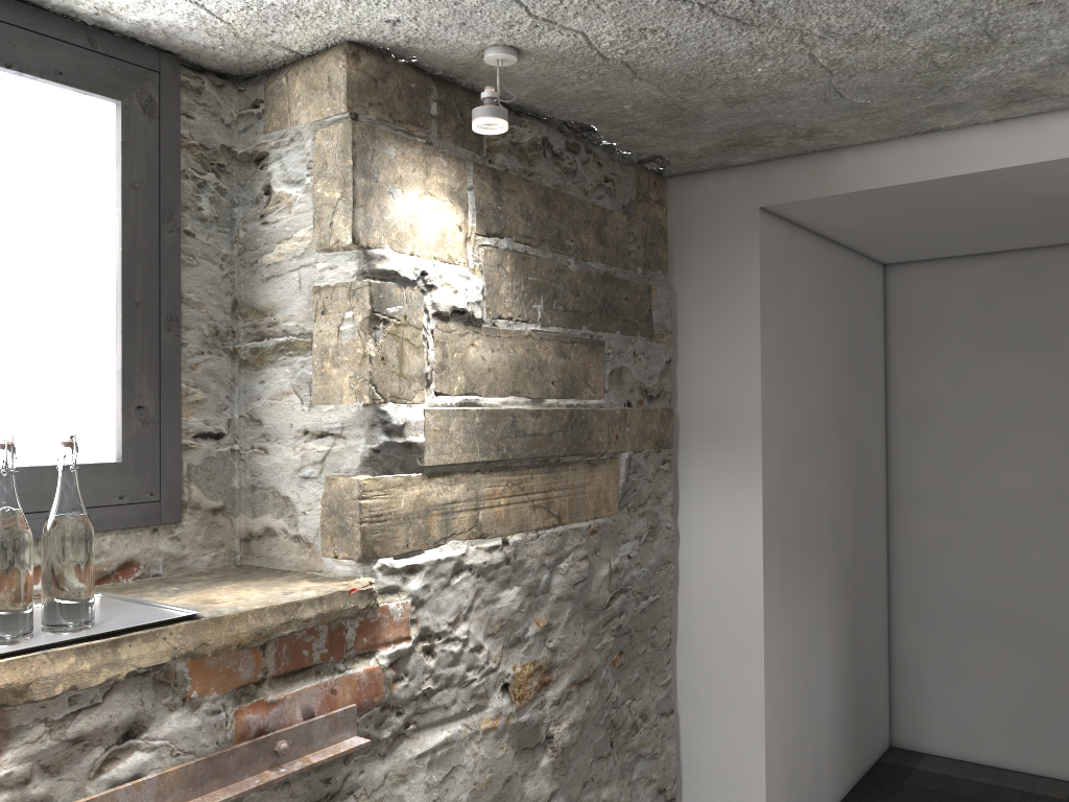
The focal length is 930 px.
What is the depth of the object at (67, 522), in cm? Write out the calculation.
Endpoints: (72, 435), (71, 632)
Actual size ≈ 30.3 cm
Apparent size = √((72 - 71)² + (632 - 435)²) = 197 px
Depth = focal length × actual size / apparent size = 930 × 30.3 / 197 = 143.0 cm
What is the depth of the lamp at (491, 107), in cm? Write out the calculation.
Endpoints: (499, 45), (488, 135)
Actual size ≈ 18.8 cm
Apparent size = √((499 - 488)² + (135 - 45)²) = 91 px
Depth = focal length × actual size / apparent size = 930 × 18.8 / 91 = 192.1 cm
